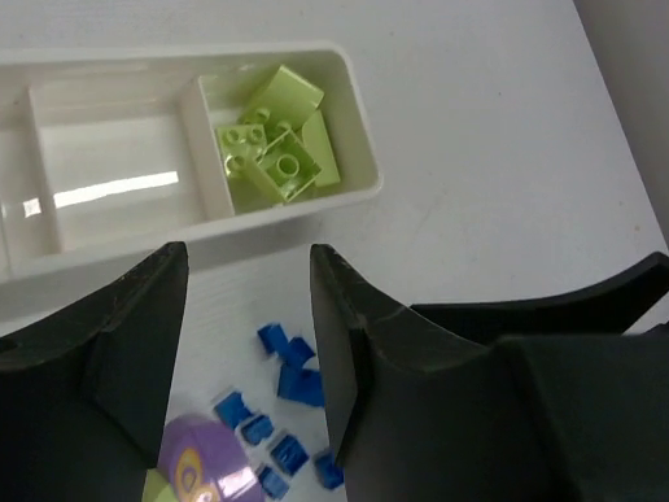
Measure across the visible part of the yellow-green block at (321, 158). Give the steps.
Actual size: about 4.3 cm
Edge pixels: (309, 118), (329, 184)
Size in pixels = sqrt((329 - 309)^2 + (184 - 118)^2) = 69 px
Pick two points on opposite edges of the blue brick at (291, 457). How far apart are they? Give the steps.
Actual size: about 1.9 cm
Edge pixels: (277, 443), (301, 467)
Size in pixels = sqrt((301 - 277)^2 + (467 - 443)^2) = 34 px
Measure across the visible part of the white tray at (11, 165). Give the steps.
Actual size: about 9.6 cm
Edge pixels: (77, 51), (121, 255)
Size in pixels = sqrt((121 - 77)^2 + (255 - 51)^2) = 209 px
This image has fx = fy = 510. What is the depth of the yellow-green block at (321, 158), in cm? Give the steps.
Depth = focal length * actual size / size in pixels = 510 * 4.3 / 69 = 31.8 cm
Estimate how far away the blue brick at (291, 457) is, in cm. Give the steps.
Depth = focal length * actual size / size in pixels = 510 * 1.9 / 34 = 28.5 cm
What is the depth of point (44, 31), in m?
0.290
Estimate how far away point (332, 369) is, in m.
0.106
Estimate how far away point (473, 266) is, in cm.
39.6
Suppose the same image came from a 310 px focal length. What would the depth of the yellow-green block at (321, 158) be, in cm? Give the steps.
Depth = focal length * actual size / size in pixels = 310 * 4.3 / 69 = 19.3 cm
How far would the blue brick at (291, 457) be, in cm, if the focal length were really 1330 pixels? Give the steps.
Depth = focal length * actual size / size in pixels = 1330 * 1.9 / 34 = 74.3 cm
